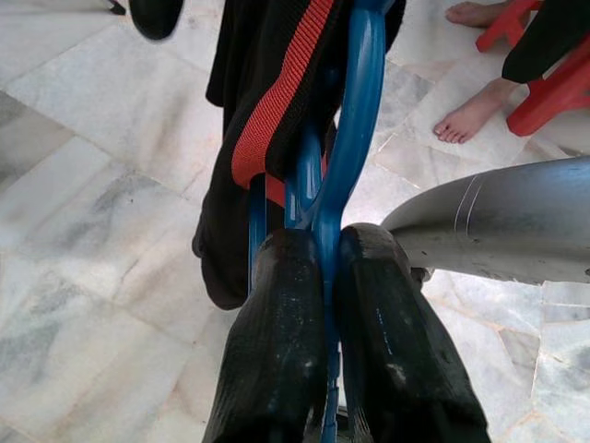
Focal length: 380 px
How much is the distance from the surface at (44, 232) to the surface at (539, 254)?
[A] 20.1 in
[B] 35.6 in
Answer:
B
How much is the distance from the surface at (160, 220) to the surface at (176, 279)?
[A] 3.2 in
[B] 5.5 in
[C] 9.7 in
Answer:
B
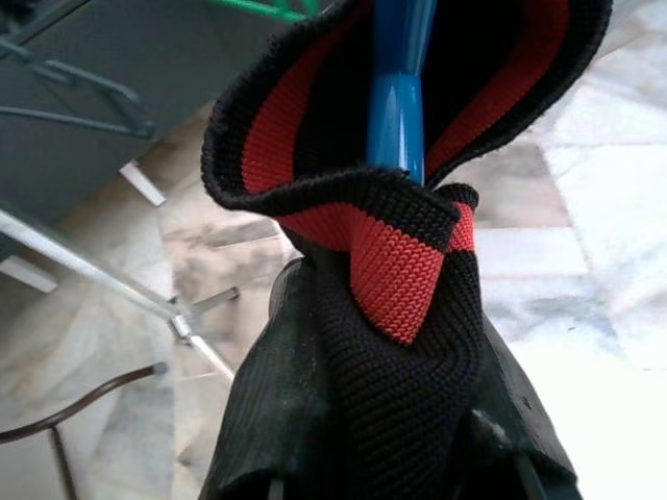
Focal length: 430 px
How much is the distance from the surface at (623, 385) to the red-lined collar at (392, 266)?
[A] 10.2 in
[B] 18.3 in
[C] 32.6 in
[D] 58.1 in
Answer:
C
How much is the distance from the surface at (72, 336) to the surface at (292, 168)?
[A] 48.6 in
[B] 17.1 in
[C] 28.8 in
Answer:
A
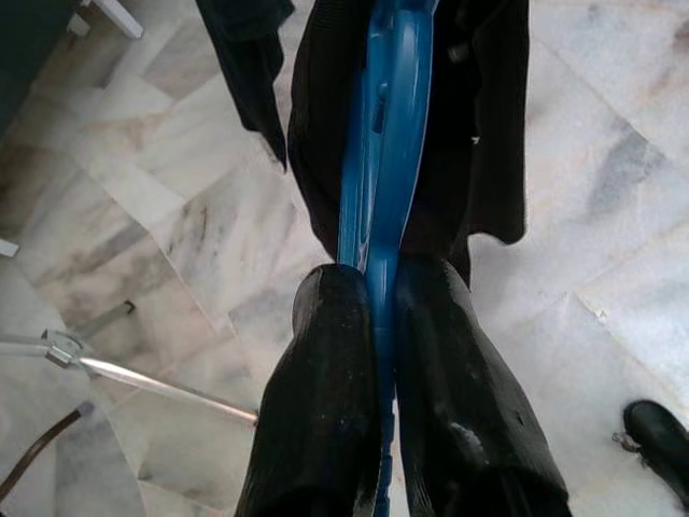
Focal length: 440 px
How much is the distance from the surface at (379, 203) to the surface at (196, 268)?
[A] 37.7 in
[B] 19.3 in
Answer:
A
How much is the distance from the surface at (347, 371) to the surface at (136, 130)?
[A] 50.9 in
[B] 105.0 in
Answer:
A
